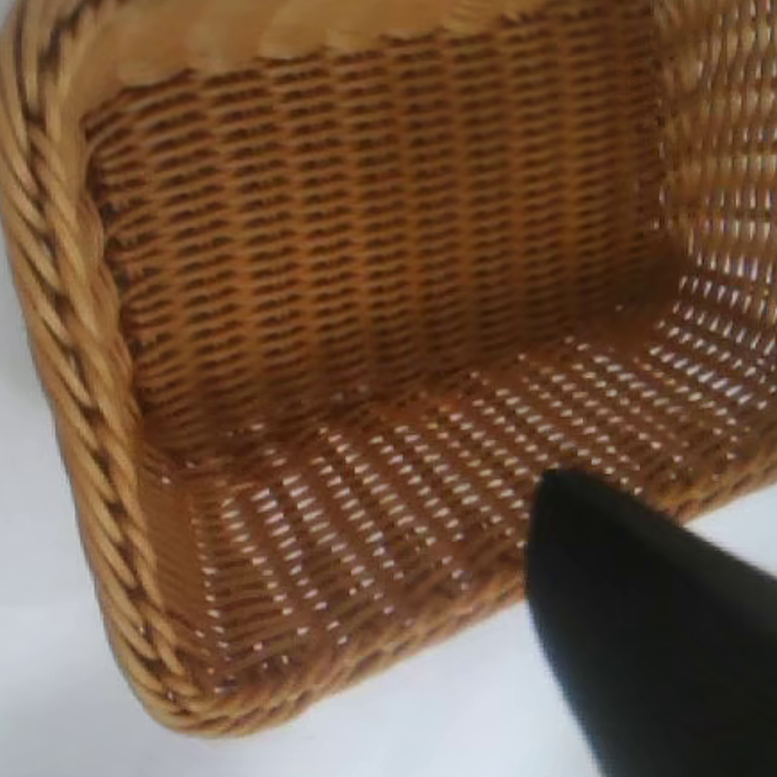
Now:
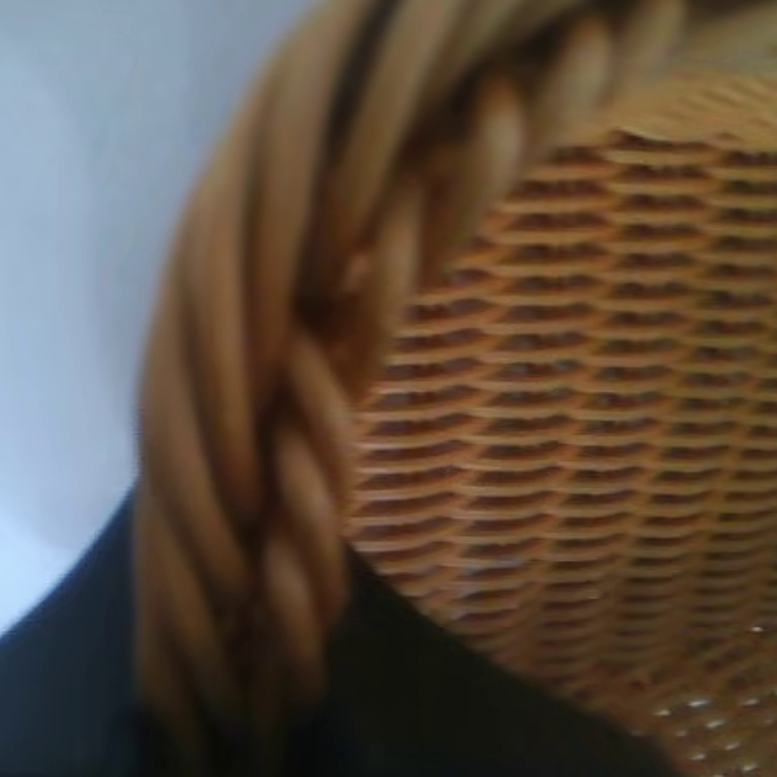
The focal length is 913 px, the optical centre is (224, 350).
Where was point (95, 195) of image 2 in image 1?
hidden
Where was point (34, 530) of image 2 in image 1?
out of view
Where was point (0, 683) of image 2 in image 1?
on the gripper
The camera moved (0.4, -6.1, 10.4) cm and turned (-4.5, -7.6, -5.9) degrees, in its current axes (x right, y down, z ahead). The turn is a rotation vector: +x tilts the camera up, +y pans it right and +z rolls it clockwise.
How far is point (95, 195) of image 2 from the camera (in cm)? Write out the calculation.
Same point in image 1: hidden, so can't triangulate
Depth by eye ≈ 16.0 cm
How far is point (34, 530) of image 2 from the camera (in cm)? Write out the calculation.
Same point in image 1: out of view, so can't triangulate
Depth by eye ≈ 18.4 cm
